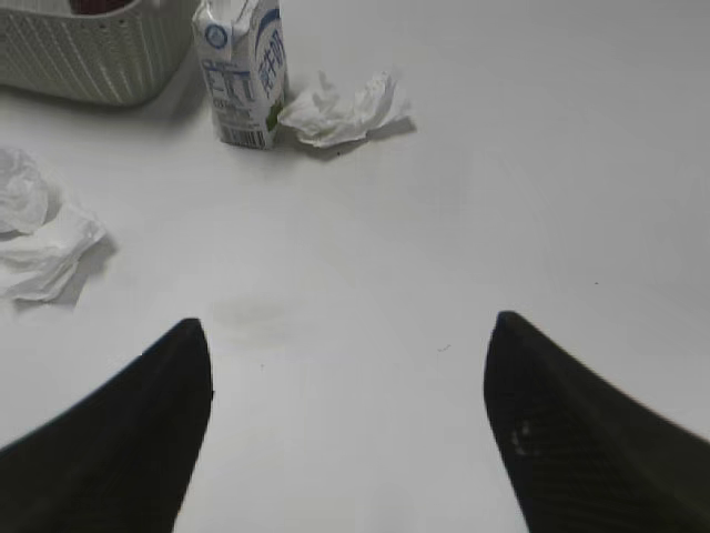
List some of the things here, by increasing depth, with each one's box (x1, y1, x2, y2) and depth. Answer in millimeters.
- milk carton: [193, 0, 287, 149]; 324 mm
- white crumpled tissue: [0, 147, 105, 301]; 349 mm
- gray woven basket: [0, 0, 199, 105]; 364 mm
- white crumpled tissue: [278, 72, 412, 148]; 383 mm

